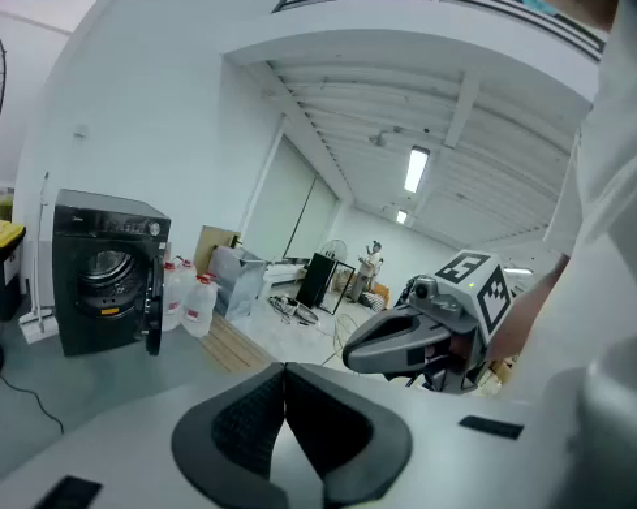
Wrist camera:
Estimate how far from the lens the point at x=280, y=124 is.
roughly 2307 mm
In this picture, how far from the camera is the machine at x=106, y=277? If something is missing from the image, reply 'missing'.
roughly 804 mm
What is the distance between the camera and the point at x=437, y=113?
roughly 1585 mm
